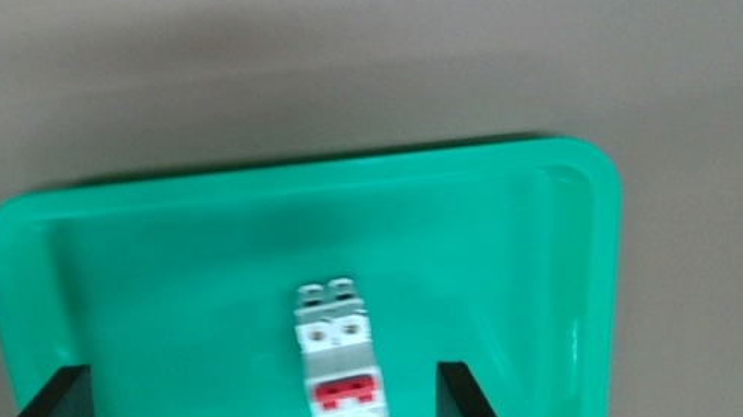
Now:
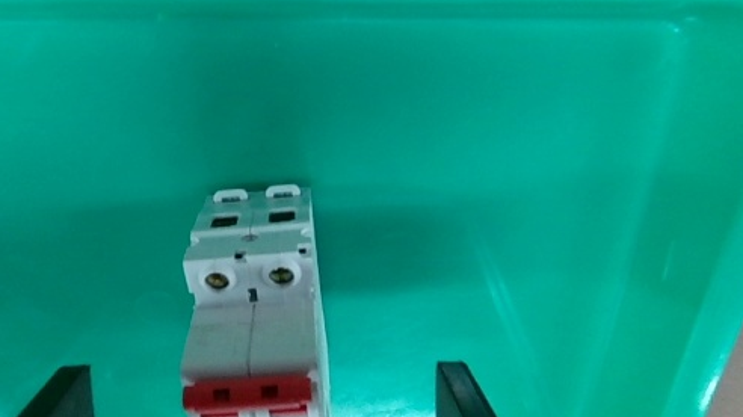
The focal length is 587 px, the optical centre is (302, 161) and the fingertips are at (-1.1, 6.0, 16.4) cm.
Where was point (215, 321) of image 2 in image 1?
[319, 357]
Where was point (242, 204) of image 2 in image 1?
[319, 292]
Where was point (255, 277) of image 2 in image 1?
[339, 331]
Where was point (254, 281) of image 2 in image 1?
[338, 333]
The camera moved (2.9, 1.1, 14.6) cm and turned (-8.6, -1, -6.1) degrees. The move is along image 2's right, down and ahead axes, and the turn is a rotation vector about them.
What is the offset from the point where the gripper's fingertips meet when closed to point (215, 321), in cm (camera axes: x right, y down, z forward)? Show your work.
Match in image 1: (319, 357)
Lens distortion: small
Without the rotation = (319, 357) rotated by (8.6, 1, 6.1) degrees = (313, 264)
Parallax in x = 313 − 215 = 98 px
Pixels from centre = 313 − 302 = 11 px
Depth = (focal length × move right − pixels from centre × move ahead) ÷ parallax = (587 × 2.9 − 11 × 14.6) ÷ 98 = (1702.3 − 160.6) ÷ 98 = 1541.7 ÷ 98 = 15.7 cm
Right of the camera = (x − centre x) × depth ÷ focal length = (215 − 302) × 15.7 ÷ 587 = -2.3 cm
Down from the camera = (y − centre y) × depth ÷ focal length = (321 − 161) × 15.7 ÷ 587 = 4.3 cm
Offset = (right, down, depth) − fingertips = (-2.3, 4.3, 15.7) − (-1.1, 6.0, 16.4) = (-1.2, -1.7, -0.7) cm
If I closed now, would that point be between the fingertips? maybe
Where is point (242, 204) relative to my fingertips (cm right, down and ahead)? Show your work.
Match in image 1: (319, 292)
Lens distortion: small
Without the rotation = (319, 292) rotated by (8.6, 1, 6.1) degrees = (320, 204)
Parallax in x = 320 − 242 = 78 px
Pixels from centre = 320 − 302 = 18 px
Depth = (focal length × move right − pixels from centre × move ahead) ÷ parallax = (587 × 2.9 − 18 × 14.6) ÷ 78 = (1702.3 − 262.8) ÷ 78 = 1439.5 ÷ 78 = 18.5 cm
Right of the camera = (x − centre x) × depth ÷ focal length = (242 − 302) × 18.5 ÷ 587 = -1.9 cm
Down from the camera = (y − centre y) × depth ÷ focal length = (204 − 161) × 18.5 ÷ 587 = 1.4 cm
Offset = (right, down, depth) − fingertips = (-1.9, 1.4, 18.5) − (-1.1, 6.0, 16.4) = (-0.8, -4.6, 2.1) cm
If I closed now, would that point be between the fingertips? no
